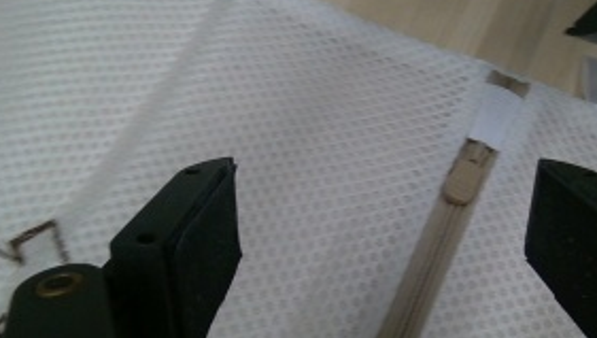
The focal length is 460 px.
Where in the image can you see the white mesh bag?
(328, 158)

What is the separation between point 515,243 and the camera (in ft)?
0.493

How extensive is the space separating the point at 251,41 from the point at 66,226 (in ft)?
0.302

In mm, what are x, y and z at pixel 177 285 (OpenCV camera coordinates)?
(-19, 18, 74)

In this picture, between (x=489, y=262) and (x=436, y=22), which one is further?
(x=436, y=22)

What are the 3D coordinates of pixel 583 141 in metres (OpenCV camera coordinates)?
(0.108, -0.011, 0.164)

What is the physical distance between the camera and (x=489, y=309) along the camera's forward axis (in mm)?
143

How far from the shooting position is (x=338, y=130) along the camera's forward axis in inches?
6.64

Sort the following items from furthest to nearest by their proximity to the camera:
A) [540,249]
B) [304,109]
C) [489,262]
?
1. [304,109]
2. [489,262]
3. [540,249]

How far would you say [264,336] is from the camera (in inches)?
5.58

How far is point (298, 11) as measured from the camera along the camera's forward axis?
0.189 metres

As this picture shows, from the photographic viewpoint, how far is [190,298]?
0.079m

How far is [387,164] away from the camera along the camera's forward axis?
163 mm

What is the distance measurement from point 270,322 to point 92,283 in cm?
8.1

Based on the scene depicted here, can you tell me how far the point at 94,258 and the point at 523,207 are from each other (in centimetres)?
14.3

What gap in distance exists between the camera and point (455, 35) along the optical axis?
0.186 m

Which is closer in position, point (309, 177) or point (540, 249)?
point (540, 249)

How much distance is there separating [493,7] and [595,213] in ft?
0.468
